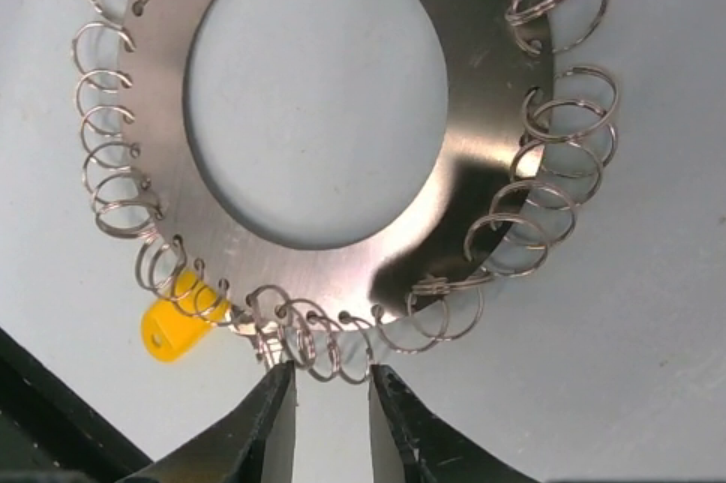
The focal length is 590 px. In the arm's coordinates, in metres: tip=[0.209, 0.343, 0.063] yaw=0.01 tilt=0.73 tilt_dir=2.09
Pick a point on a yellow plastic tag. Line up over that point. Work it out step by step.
Yellow plastic tag: at (168, 333)
Where the gripper would land: (389, 327)
Error right in the image ≈ -0.087 m
Error up in the image ≈ -0.011 m
Image right, in the arm's axes = (cos(yaw), sin(yaw)) = (cos(0.01), sin(0.01)) = (1.000, 0.010)
Image up, in the arm's axes = (-sin(yaw), cos(yaw)) = (-0.010, 1.000)
Move = error right * image right + error up * image up = -0.087 * (1.000, 0.010) + (-0.011) * (-0.010, 1.000) = (-0.087, -0.012) m
Goal = tip + move = (0.209, 0.343) + (-0.087, -0.012) = (0.122, 0.331) m
Distance to move = sqrt((-0.087)^2 + (-0.012)^2) = 0.088 m
Lined up before the move (within 0.02 m)? 0.088 >= 0.02, so no
